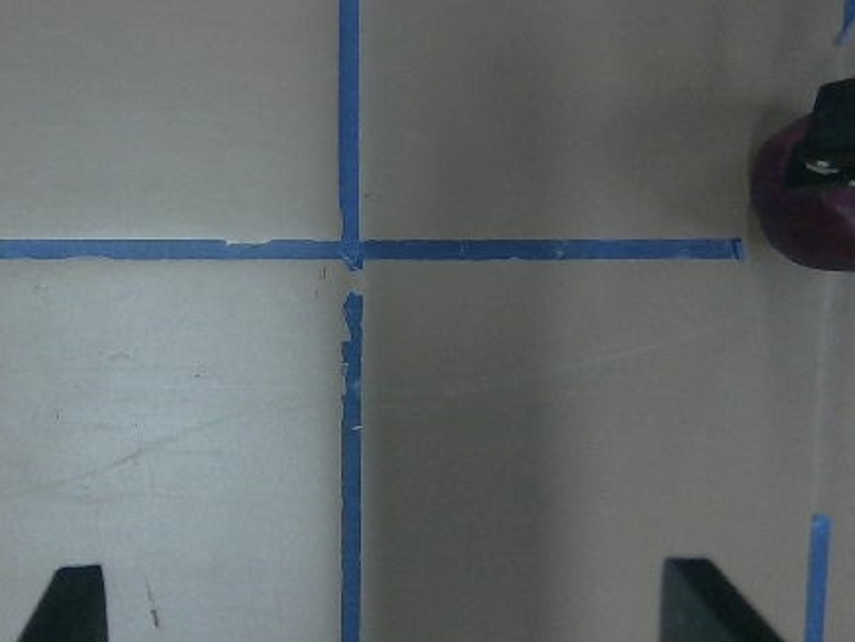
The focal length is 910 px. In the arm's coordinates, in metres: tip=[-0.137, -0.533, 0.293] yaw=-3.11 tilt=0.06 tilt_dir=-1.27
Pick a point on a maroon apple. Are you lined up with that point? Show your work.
Maroon apple: pixel (836, 226)
Going straight down, the gripper lands at: (346, 336)
Error right in the picture ≈ 0.204 m
Error up in the picture ≈ 0.053 m
Picture right, in the arm's axes = (cos(yaw), sin(yaw)) = (cos(-3.11), sin(-3.11)) = (-1.000, -0.032)
Picture up, in the arm's axes = (-sin(yaw), cos(yaw)) = (0.032, -1.000)
Move = error right × picture right + error up × picture up = 0.204 × (-1.000, -0.032) + 0.053 × (0.032, -1.000) = (-0.202, -0.060) m
Target = tip + move = (-0.137, -0.533) + (-0.202, -0.060) = (-0.339, -0.593) m
Length of the move = √((-0.202)² + (-0.060)²) = 0.211 m
Lined up (within 0.02 m)? 0.211 ≥ 0.02, so no
